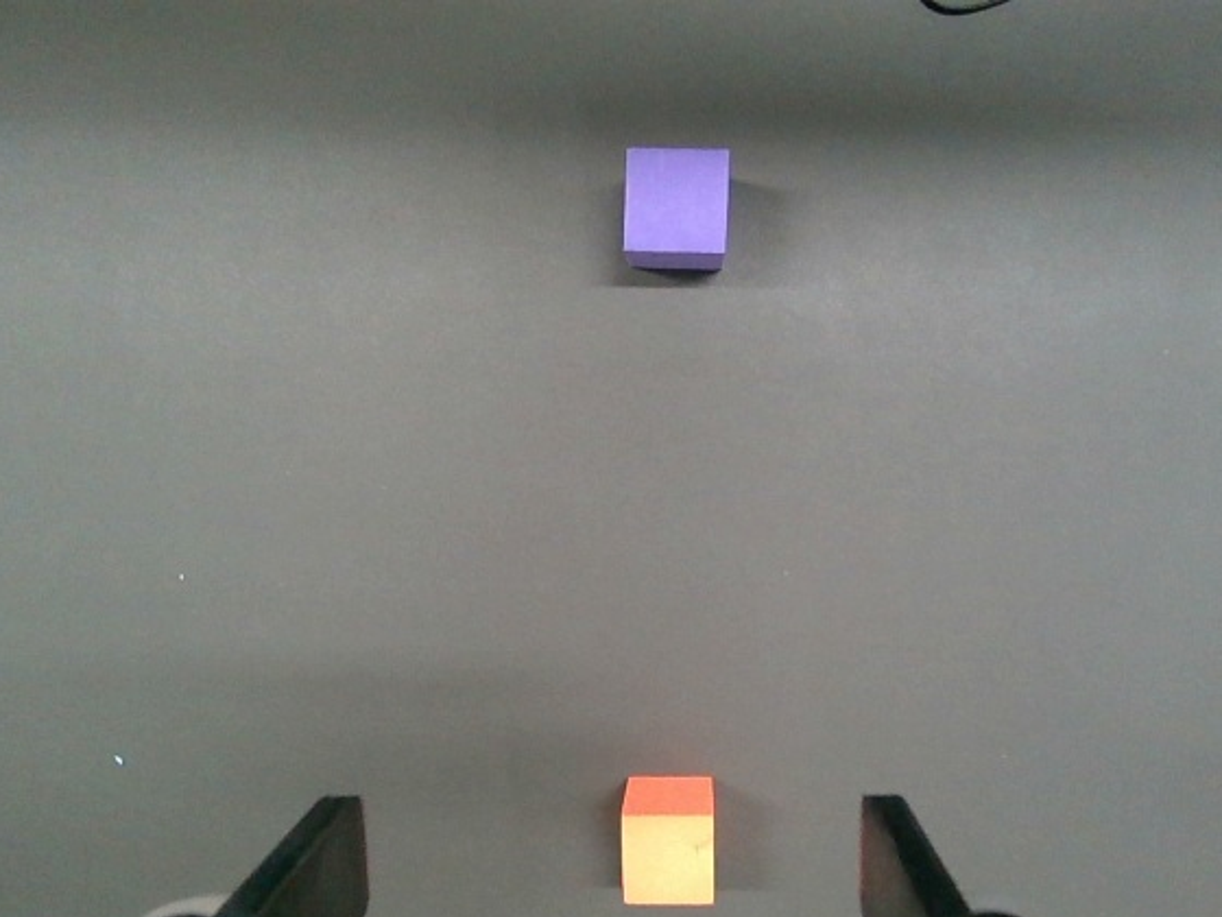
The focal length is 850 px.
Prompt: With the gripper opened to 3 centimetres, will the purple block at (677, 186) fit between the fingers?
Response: No.

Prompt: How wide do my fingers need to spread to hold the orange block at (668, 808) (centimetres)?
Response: Maybe 6 centimetres.

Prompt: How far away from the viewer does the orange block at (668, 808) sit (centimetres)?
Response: That's 56 centimetres.

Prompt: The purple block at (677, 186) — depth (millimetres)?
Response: The depth is 503 millimetres.

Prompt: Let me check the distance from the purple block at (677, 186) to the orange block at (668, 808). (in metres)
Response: About 0.40 metres, straight-line.

